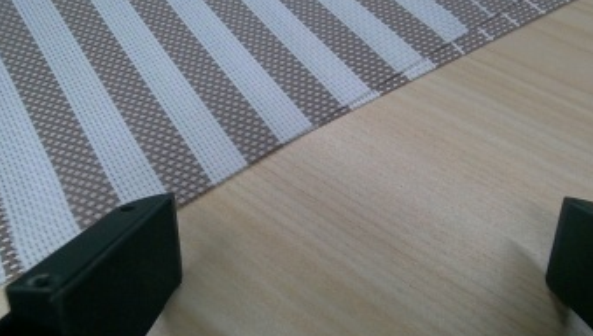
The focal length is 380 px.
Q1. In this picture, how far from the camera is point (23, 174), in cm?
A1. 11.6 cm

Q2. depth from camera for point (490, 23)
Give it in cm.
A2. 13.5 cm

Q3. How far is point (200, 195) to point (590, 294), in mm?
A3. 97 mm

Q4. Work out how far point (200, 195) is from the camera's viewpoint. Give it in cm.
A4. 10.9 cm

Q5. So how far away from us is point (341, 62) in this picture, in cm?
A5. 13.0 cm

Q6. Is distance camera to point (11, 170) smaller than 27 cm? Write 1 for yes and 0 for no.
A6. 1

